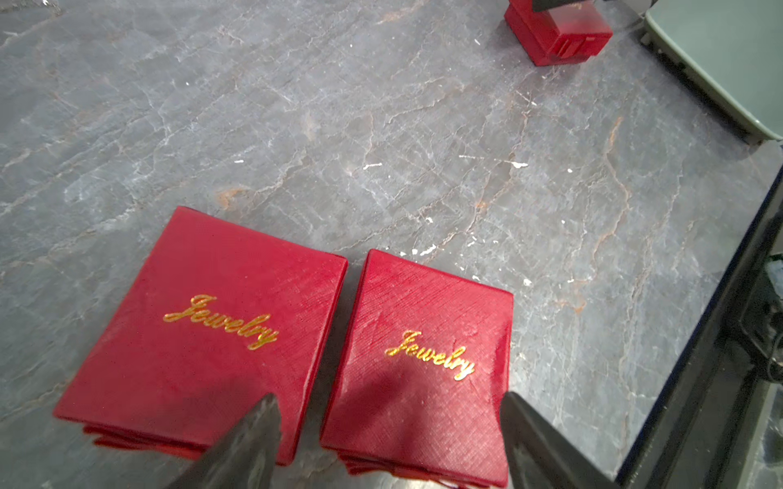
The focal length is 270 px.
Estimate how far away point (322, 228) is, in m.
0.18
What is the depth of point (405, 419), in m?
0.12
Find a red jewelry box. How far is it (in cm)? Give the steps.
Location: (213, 337)
Endpoints: (113, 317), (313, 380)
Apparent span = √((313 - 113)² + (380 - 317)²) = 210 px
Real span ≈ 8.3 cm
Depth = focal length · real span / apparent span = 270 · 8.3 / 210 = 10.7 cm
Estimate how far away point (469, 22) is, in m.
0.31
